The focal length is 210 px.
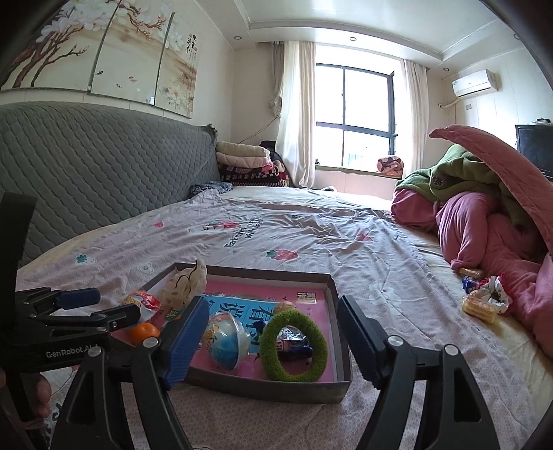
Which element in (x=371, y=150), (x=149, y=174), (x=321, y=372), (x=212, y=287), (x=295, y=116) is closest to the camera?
(x=321, y=372)

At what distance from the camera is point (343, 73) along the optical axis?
2.69 m

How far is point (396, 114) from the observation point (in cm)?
272.3

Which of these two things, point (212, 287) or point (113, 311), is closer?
point (113, 311)

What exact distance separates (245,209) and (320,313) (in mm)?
673

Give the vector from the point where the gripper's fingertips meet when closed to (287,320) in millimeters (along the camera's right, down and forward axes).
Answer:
(11, 39, 68)

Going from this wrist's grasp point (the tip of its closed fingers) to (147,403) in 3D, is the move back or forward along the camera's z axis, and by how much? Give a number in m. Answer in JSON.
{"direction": "back", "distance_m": 0.088}

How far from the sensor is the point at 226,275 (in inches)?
15.24

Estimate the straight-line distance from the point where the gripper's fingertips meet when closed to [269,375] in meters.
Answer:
0.10

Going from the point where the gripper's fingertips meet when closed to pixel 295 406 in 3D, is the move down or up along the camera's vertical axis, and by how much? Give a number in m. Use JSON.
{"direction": "down", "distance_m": 0.120}

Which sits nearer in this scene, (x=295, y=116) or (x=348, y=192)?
(x=295, y=116)

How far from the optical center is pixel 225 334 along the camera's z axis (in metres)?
0.19

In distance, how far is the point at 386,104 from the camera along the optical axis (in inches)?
108.30

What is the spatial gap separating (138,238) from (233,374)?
1.747 feet

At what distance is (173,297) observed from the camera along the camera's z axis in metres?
0.27

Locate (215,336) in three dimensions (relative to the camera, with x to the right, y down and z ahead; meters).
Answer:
(-0.059, 0.093, 0.190)

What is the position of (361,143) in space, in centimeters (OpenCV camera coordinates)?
(146.5, -167.4, 310.9)

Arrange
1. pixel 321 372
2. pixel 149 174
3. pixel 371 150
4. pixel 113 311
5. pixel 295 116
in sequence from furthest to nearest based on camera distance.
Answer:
pixel 371 150, pixel 295 116, pixel 149 174, pixel 321 372, pixel 113 311

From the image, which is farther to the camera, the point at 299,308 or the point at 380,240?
the point at 380,240

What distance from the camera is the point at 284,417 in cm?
14.6

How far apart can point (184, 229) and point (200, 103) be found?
1861 mm

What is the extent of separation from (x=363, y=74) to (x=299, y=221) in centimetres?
374.6

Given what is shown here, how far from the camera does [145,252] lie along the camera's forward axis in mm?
464

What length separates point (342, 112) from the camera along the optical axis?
9.740 feet

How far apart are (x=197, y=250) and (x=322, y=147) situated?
3310mm

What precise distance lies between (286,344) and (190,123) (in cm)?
208.8

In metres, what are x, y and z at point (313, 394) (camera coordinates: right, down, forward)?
(0.036, 0.139, 0.155)
